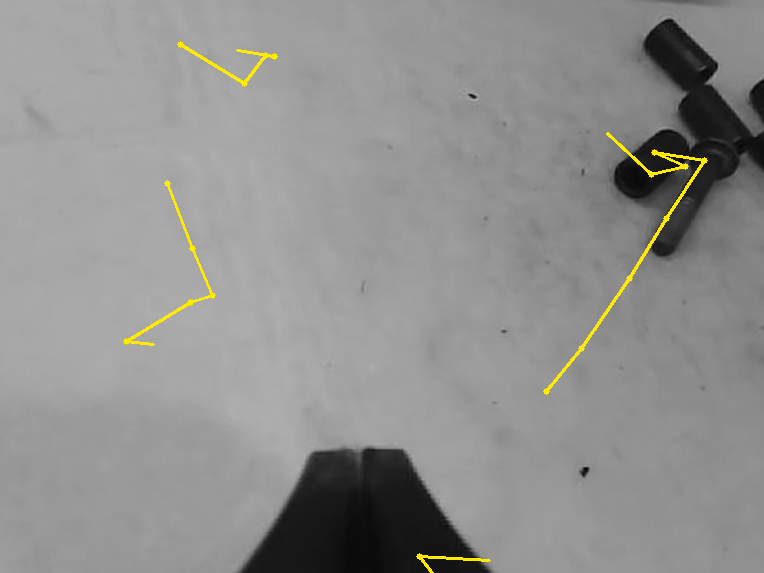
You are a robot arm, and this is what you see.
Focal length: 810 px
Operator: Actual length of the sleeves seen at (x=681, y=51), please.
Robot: approx. 4 centimeters
